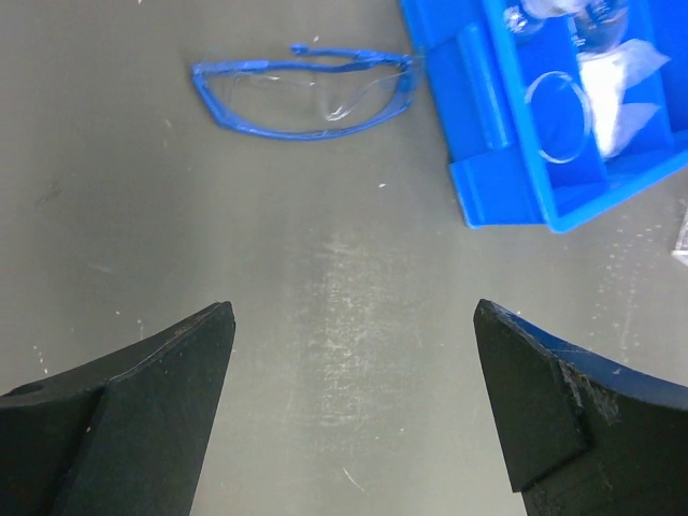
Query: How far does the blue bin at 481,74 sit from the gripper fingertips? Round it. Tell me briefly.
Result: The blue bin at 481,74 sits 18 cm from the gripper's fingertips.
